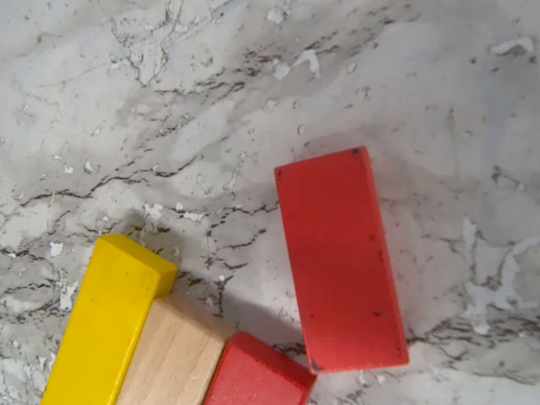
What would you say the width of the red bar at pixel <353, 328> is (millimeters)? 29mm
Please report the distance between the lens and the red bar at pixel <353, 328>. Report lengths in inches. 5.4in
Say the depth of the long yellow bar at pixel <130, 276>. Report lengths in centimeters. 16.5cm
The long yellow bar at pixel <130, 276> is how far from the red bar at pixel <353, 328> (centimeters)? 7.9cm
